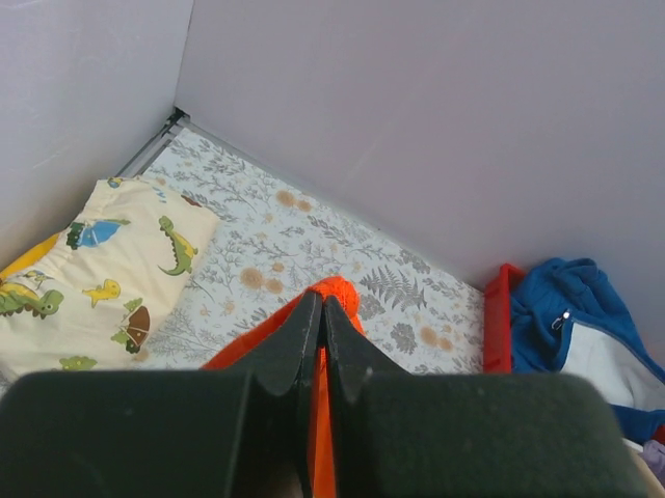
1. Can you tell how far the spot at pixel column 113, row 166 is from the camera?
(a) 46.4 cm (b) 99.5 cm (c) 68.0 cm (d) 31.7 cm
(c) 68.0 cm
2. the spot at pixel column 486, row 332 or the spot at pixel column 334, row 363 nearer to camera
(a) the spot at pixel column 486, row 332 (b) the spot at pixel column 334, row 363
(b) the spot at pixel column 334, row 363
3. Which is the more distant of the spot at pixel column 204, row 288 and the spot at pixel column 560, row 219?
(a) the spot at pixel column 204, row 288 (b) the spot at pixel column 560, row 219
(b) the spot at pixel column 560, row 219
